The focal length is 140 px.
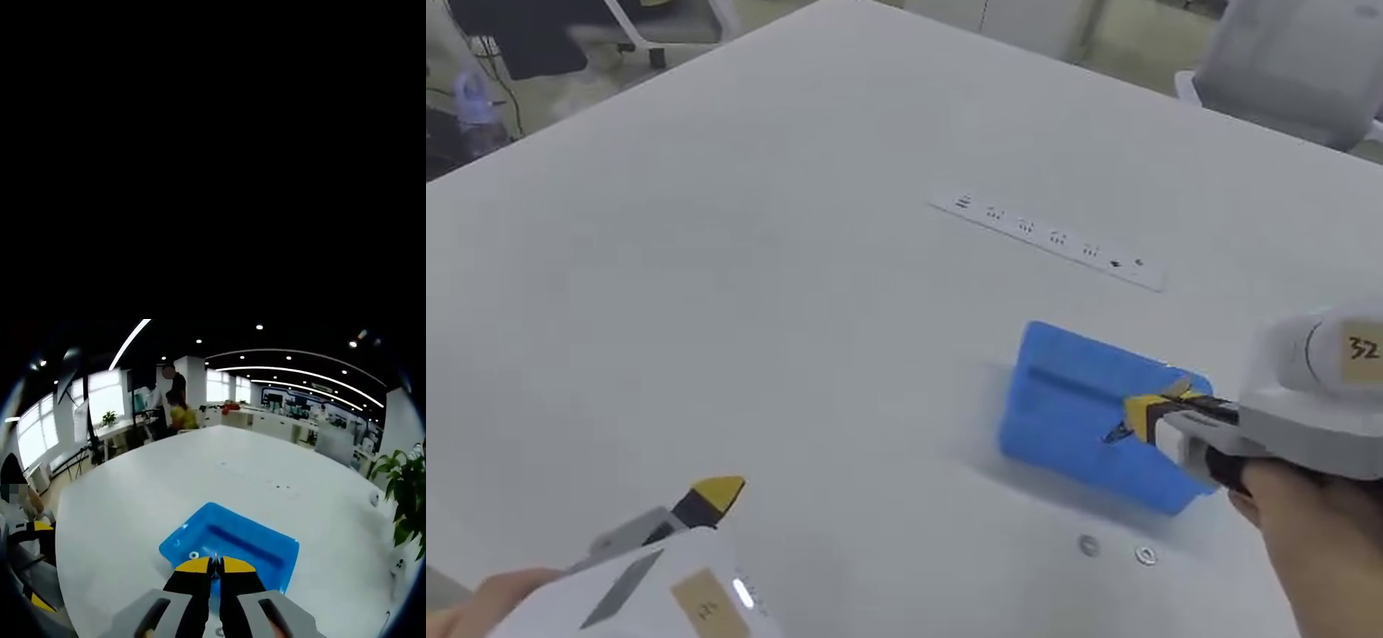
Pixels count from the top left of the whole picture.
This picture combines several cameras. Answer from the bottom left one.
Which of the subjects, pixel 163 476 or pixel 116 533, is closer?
pixel 116 533

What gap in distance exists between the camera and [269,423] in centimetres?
220.9

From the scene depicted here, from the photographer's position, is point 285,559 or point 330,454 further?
point 330,454

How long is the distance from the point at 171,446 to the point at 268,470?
0.46 meters

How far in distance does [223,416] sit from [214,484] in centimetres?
280.9

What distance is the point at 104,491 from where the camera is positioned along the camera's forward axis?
13.57 inches

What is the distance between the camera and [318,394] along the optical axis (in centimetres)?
336.9

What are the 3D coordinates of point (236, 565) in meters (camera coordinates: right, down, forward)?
(0.015, 0.052, 0.085)

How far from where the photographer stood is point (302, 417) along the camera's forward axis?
12.105ft

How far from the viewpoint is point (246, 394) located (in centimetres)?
527.1

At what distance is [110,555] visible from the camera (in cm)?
18.9

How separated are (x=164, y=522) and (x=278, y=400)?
5548mm

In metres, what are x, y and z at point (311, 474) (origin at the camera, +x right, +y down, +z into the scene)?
(0.373, -0.057, 0.450)

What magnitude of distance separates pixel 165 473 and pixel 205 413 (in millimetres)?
3196

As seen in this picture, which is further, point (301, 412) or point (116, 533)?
point (301, 412)

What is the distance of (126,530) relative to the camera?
0.24 metres

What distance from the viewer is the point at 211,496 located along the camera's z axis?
0.34 meters
